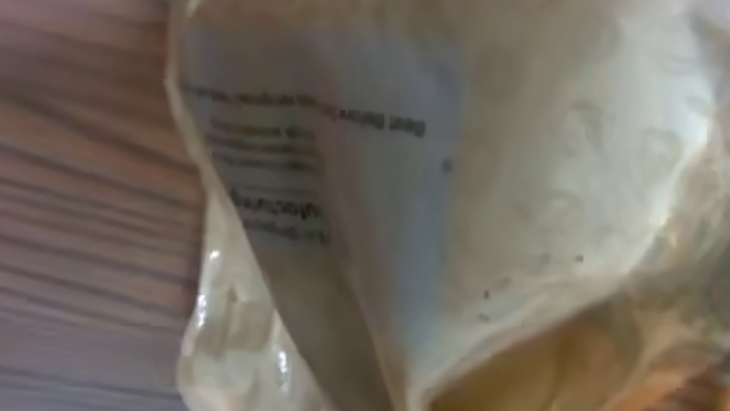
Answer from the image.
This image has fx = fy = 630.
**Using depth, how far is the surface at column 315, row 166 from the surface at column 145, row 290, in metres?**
0.058 m.

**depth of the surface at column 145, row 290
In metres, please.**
0.183 m.

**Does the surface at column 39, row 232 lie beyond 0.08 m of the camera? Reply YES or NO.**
YES.

